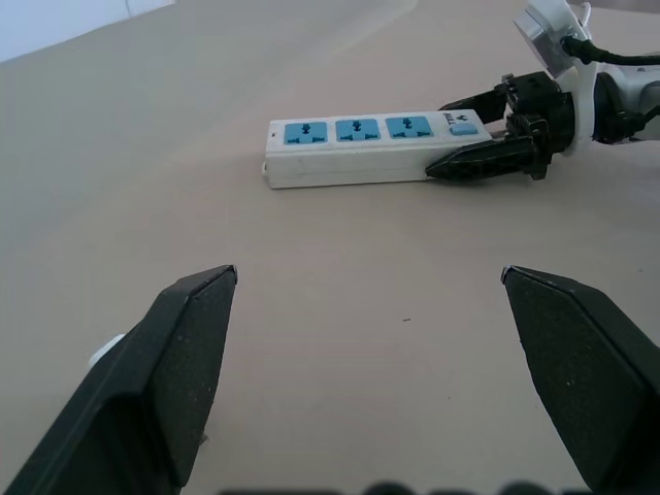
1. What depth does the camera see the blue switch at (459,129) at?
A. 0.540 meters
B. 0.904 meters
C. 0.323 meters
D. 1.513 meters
C
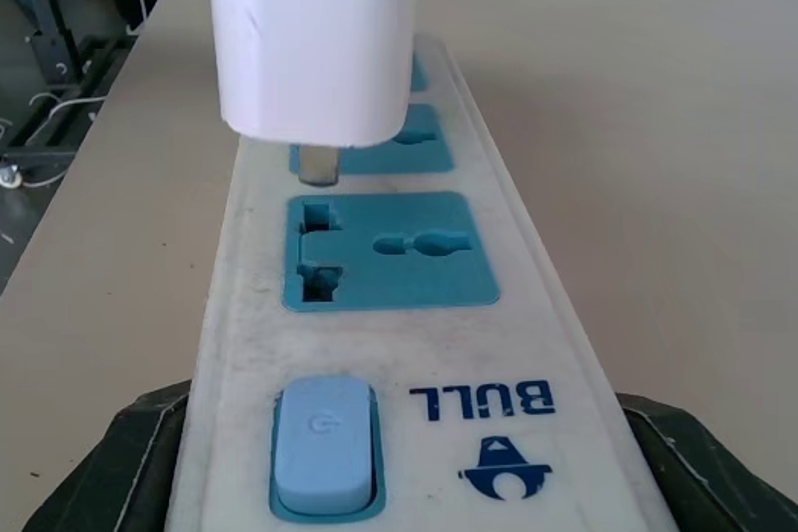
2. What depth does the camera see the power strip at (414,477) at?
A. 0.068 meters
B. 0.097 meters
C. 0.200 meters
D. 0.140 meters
A
